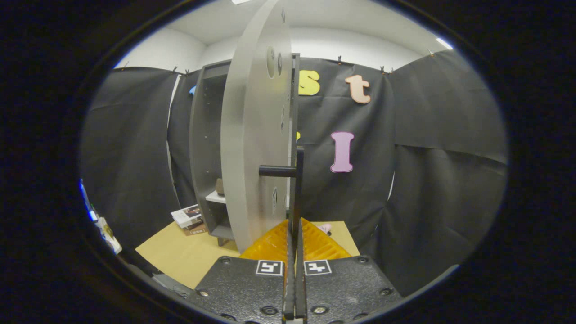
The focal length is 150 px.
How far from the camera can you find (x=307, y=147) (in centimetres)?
98.8

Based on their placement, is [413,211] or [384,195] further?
[384,195]

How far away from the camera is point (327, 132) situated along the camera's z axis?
0.960 metres

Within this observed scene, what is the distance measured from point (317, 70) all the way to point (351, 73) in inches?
10.92

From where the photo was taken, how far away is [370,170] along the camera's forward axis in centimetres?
99.3

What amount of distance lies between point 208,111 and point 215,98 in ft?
0.294

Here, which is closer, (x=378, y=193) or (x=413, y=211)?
(x=413, y=211)

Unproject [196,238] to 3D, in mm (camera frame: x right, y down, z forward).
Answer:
(-539, 457, 606)

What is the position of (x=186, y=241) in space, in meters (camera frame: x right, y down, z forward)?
(-0.590, 0.468, 0.556)

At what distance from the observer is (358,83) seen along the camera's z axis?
862 millimetres

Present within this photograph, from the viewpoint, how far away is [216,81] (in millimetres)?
441

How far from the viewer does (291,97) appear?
0.414 metres

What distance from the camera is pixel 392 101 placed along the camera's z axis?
0.862 meters

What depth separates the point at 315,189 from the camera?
104.2 centimetres

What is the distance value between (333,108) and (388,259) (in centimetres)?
144.1

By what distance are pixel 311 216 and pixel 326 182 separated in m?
0.336
